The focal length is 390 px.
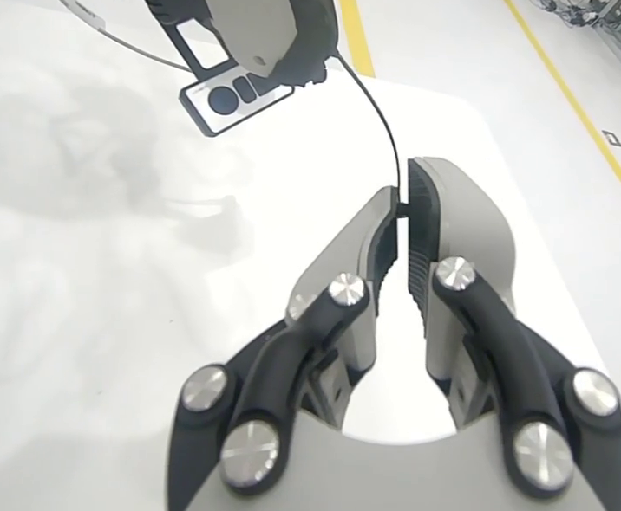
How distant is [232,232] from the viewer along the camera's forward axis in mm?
347

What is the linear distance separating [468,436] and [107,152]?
1.189ft

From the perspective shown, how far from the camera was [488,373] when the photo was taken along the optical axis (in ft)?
0.235

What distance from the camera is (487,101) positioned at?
1.788m

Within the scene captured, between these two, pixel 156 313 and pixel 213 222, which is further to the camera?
pixel 213 222

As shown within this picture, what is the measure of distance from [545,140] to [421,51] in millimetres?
823

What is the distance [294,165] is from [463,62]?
1983 millimetres

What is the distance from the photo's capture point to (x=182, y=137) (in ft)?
1.230

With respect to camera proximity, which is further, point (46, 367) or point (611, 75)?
point (611, 75)

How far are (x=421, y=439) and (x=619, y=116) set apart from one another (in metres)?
2.963

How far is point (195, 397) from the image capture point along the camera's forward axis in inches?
3.24

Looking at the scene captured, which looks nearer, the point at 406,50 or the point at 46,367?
the point at 46,367

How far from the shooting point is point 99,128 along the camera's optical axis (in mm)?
359

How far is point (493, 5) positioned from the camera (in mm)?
2383

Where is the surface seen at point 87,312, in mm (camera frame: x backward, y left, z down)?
(-300, 136, 30)

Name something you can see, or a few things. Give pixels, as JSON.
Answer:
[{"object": "thin black plastic tie", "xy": [385, 130]}]

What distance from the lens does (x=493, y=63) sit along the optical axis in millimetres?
1983

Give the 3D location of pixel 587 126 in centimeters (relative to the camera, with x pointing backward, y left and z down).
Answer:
(-197.2, -170.4, -78.2)
